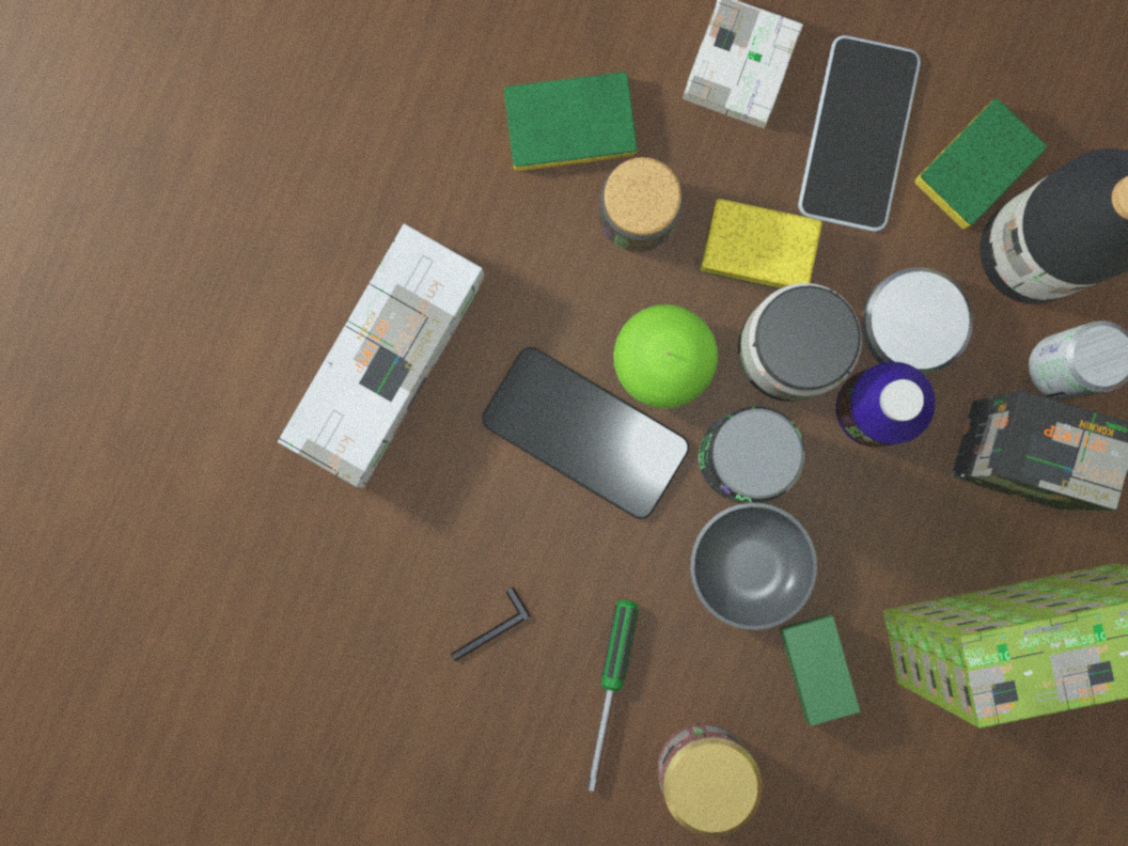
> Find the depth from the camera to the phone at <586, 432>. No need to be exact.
6 feet
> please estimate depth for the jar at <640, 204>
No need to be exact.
5 feet
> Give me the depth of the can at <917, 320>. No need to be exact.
5 feet
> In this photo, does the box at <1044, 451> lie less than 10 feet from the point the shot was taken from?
Yes
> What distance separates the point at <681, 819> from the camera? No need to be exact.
5 feet
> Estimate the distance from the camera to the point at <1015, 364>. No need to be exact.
6 feet
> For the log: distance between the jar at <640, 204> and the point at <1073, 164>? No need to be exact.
1 foot
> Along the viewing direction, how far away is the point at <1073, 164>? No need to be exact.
5 feet
